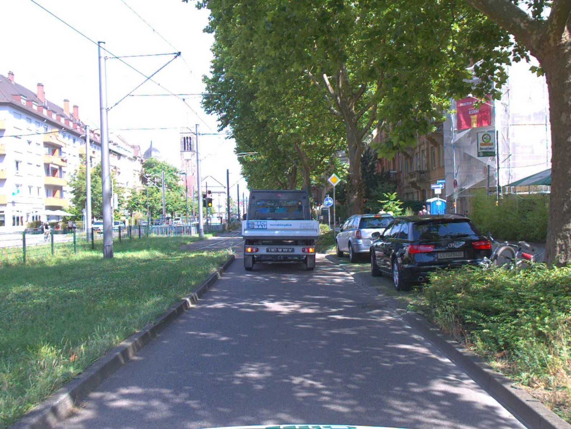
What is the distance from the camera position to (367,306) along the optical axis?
10.2 meters

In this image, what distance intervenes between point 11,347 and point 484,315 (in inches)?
216

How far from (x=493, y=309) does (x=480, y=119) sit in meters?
36.5

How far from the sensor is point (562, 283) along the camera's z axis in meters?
6.50

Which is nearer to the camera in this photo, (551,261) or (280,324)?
(551,261)

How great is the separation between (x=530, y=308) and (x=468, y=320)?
789 millimetres

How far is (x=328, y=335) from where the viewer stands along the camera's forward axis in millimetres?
7483

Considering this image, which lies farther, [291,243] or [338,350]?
[291,243]

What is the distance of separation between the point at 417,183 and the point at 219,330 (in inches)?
1926

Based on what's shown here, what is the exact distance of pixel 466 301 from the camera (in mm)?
6874

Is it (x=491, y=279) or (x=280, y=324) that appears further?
(x=280, y=324)

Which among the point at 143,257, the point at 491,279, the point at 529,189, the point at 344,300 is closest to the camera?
the point at 491,279

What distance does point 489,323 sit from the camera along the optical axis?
6.49m

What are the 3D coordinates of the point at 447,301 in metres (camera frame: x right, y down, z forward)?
(2.16, 1.10, 7.71)

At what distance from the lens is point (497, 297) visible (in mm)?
6886

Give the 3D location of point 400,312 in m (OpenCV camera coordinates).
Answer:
(1.89, 1.53, 9.47)

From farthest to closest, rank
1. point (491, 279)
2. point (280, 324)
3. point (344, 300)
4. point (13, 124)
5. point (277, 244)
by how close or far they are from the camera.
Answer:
point (13, 124) → point (277, 244) → point (344, 300) → point (280, 324) → point (491, 279)

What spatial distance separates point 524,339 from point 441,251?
5707 mm

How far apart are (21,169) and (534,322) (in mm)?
77518

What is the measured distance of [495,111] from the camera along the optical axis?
129ft

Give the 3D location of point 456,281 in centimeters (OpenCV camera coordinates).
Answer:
(234, 88, 791)

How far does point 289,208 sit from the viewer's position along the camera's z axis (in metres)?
17.5

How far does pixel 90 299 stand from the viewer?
1017 cm
